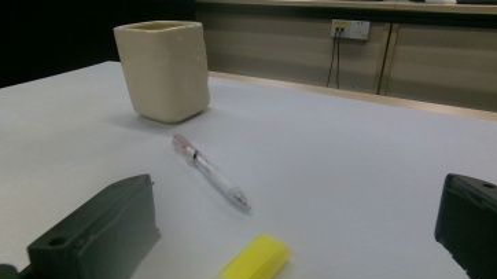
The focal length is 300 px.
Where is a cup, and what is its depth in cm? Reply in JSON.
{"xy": [161, 68], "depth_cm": 32.7}
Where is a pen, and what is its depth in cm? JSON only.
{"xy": [210, 171], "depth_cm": 26.5}
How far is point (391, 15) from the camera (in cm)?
112.1
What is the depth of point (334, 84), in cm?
155.1
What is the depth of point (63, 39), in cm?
85.8
